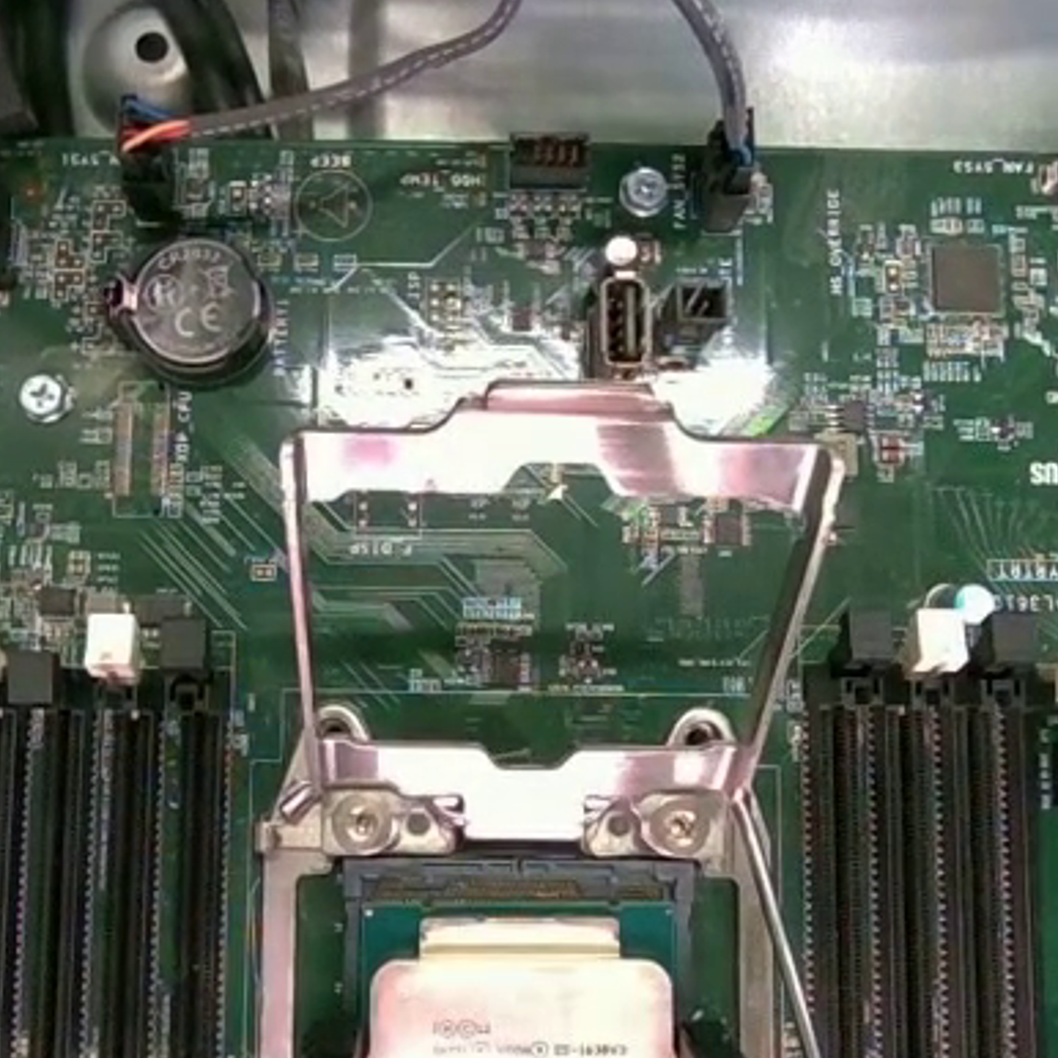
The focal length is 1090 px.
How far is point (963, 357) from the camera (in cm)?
17.2
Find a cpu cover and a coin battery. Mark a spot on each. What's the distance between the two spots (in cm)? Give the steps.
Cpu cover: pixel (571, 407), depth ≈ 11.7 cm
Coin battery: pixel (190, 305), depth ≈ 16.6 cm
Gap across the image ≈ 5.8 cm
Depth gap = 16.6 − 11.7 = 4.9 cm
Distance = √(gap across the image² + depth gap²) = √(5.8² + 4.9²) = 7.6 cm
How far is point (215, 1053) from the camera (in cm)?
15.8
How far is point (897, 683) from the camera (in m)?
0.159
